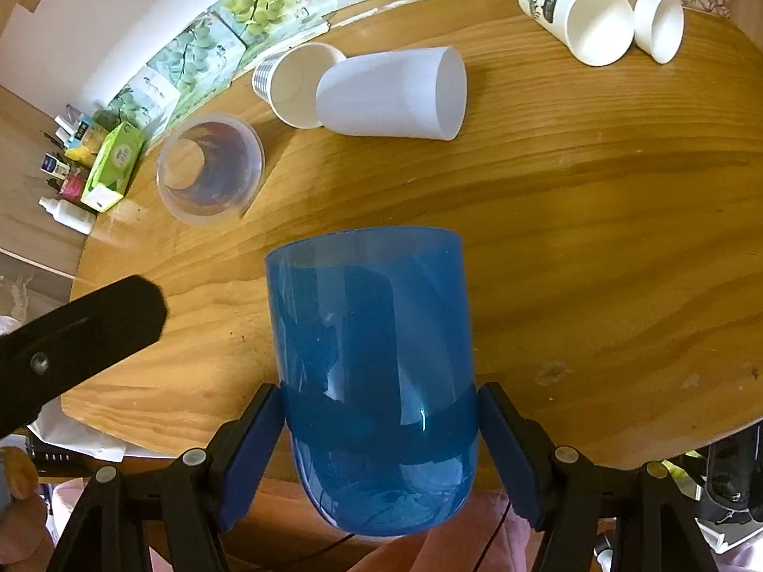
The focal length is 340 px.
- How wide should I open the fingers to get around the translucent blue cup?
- about 6.3 cm
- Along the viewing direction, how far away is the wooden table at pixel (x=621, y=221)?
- about 14.6 cm
